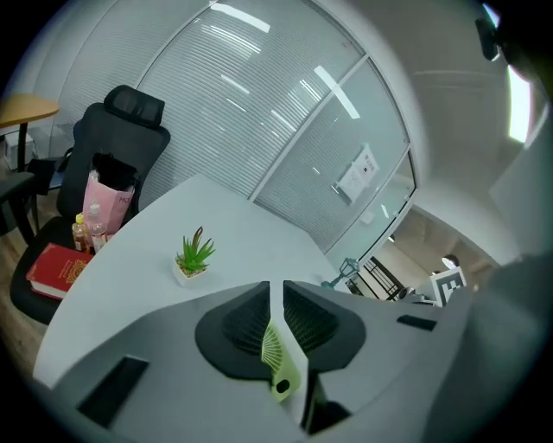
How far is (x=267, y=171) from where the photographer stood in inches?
33.78

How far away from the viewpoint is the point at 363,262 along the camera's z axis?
1.936 metres

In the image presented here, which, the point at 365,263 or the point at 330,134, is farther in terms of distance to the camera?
the point at 365,263

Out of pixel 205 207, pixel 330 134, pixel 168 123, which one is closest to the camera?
pixel 205 207

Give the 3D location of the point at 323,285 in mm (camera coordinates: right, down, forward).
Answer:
(213, 292, 518)

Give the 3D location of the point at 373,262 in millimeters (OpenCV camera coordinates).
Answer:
(1774, 777, 1965)

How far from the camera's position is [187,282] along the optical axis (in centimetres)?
18.8

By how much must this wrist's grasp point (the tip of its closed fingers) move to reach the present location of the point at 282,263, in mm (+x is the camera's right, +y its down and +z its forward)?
(23, 120, 388)

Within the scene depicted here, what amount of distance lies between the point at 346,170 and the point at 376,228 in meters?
1.308

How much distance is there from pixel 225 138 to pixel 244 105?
229mm

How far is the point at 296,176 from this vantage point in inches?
37.21

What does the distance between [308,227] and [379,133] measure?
1164 mm

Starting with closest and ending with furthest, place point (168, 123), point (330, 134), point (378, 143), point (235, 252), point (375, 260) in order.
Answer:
point (235, 252) → point (168, 123) → point (330, 134) → point (378, 143) → point (375, 260)

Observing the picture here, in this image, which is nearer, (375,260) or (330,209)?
(330,209)

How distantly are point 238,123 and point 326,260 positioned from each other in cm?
106.9

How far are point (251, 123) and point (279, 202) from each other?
589mm

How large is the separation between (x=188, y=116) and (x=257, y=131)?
1.416 feet

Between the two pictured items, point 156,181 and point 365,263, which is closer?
point 156,181

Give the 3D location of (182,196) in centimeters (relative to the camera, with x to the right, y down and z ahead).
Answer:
(-34.3, -8.4, 42.3)

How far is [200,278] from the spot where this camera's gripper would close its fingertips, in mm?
222

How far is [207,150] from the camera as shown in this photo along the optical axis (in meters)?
0.694

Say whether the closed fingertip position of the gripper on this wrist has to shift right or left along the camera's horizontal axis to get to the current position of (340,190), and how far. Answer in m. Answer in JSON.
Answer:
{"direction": "right", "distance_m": 0.584}

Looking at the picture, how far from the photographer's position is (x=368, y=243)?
6.033 feet

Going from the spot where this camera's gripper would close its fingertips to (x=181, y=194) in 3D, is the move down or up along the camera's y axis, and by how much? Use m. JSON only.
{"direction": "up", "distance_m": 0.149}

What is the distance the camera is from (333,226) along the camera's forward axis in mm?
1300

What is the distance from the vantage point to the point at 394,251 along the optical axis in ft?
13.911

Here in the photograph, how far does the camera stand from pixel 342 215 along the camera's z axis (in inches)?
49.81
